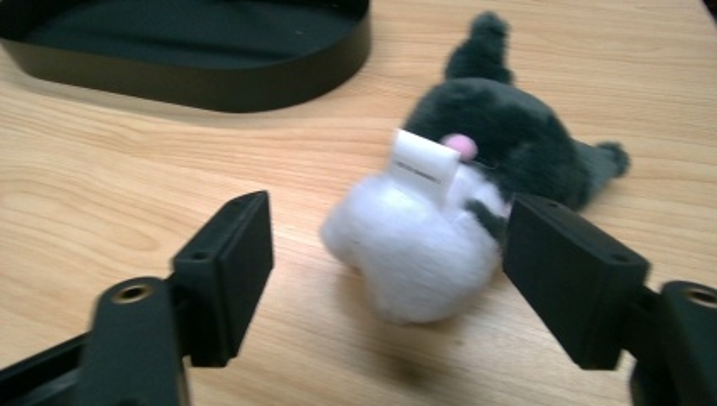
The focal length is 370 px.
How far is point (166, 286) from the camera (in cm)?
6.5
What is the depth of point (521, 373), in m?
0.124
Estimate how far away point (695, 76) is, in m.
0.221
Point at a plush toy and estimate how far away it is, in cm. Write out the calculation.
Position in the image: (420, 241)
Endpoints: (361, 271), (541, 103)
Apparent span = sqrt((541 - 361)^2 + (271 - 103)^2) = 246 px
Physical span ≈ 8.0 cm
Depth = focal length * physical span / apparent span = 370 * 8.0 / 246 = 12.0 cm
